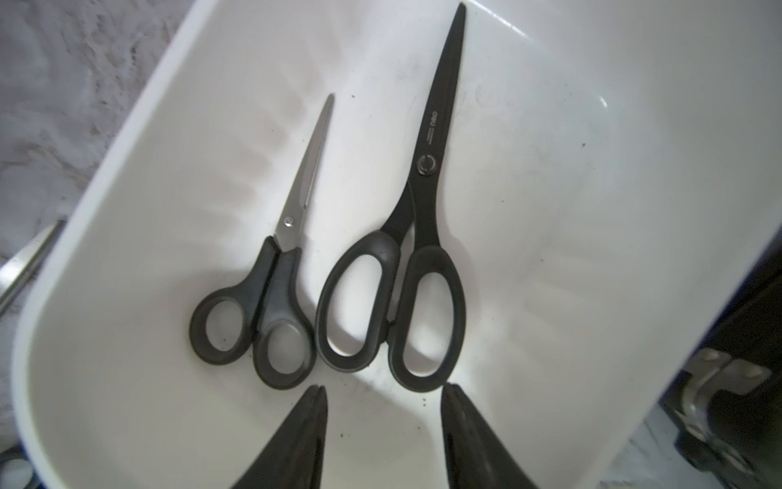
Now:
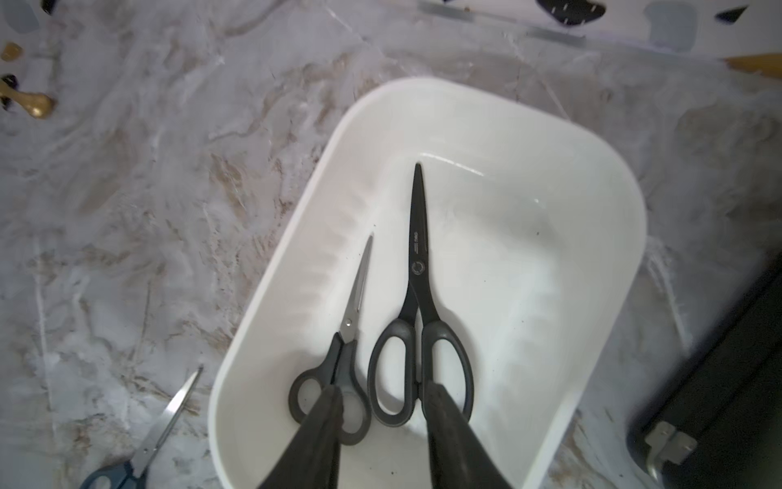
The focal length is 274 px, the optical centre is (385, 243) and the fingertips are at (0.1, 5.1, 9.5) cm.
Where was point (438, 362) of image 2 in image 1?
[422, 300]
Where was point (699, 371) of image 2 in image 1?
[757, 297]
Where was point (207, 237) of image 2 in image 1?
[76, 7]
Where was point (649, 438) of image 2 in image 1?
[688, 366]
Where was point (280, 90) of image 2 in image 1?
out of view
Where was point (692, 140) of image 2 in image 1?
out of view
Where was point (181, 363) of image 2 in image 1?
[25, 210]
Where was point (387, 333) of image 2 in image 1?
[358, 248]
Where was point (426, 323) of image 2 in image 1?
[419, 246]
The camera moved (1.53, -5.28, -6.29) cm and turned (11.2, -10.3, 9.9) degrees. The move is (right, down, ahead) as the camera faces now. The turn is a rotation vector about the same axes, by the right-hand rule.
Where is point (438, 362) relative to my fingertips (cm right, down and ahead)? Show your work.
Match in image 1: (422, 300)
Lens distortion: small, but non-square pixels can throw off triangulation
Depth by eye ≈ 19.5 cm
Right of the camera ≈ 3.8 cm
Down from the camera ≈ 7.9 cm
From the fingertips = (right, down, depth) - fingertips = (3.8, 7.9, 19.5) - (0.1, 5.1, 9.5) = (3.7, 2.8, 10.0) cm
Between the fingers? no
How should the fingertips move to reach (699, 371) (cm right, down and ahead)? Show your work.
Match in image 1: (757, 297)
Lens distortion: small
Corrected for the turn = (757, 297) rotated by (-11.2, 10.3, -9.9) degrees = (982, 287)
Parallax in x = 982 - 699 = 283 px
Pixels from centre = 982 - 385 = 597 px
Depth = (focal length · move right - pixels from centre · move ahead) / parallax = (274 · 1.53 - 597 · (-6.29)) / 283 = (419.22 - (-3755.13)) / 283 = 4174.35 / 283 = 14.8 cm
Right of the camera ≈ 17.0 cm
Down from the camera ≈ 6.5 cm
From the fingertips = (right, down, depth) - fingertips = (17.0, 6.5, 14.8) - (0.1, 5.1, 9.5) = (16.9, 1.4, 5.3) cm
Between the fingers? no
